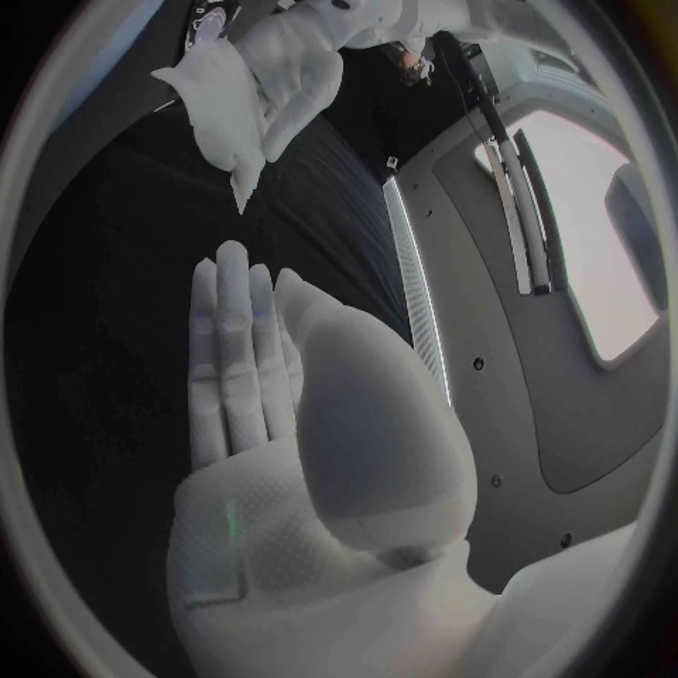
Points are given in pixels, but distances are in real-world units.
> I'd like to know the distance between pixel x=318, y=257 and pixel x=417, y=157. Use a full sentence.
The vector from pixel x=318, y=257 to pixel x=417, y=157 has a length of 2.5 meters.
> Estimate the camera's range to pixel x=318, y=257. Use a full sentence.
From where the picture was taken, pixel x=318, y=257 is about 0.9 meters away.
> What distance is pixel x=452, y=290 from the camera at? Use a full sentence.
The camera sees pixel x=452, y=290 at a depth of 1.4 meters.
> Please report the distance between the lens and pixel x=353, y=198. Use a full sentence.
The depth at pixel x=353, y=198 is 1.6 meters.
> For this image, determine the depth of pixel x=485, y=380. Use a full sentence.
Judging by eye, pixel x=485, y=380 is 1.1 meters from the camera.
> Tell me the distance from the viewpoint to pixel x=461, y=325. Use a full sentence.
The depth at pixel x=461, y=325 is 1.3 meters.
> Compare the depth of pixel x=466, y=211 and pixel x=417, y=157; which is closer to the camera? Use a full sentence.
Of pixel x=466, y=211 and pixel x=417, y=157, the shallower in depth is pixel x=466, y=211.
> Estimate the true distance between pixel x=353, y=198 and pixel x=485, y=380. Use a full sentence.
As the crow flies, pixel x=353, y=198 to pixel x=485, y=380 is 1.6 meters.
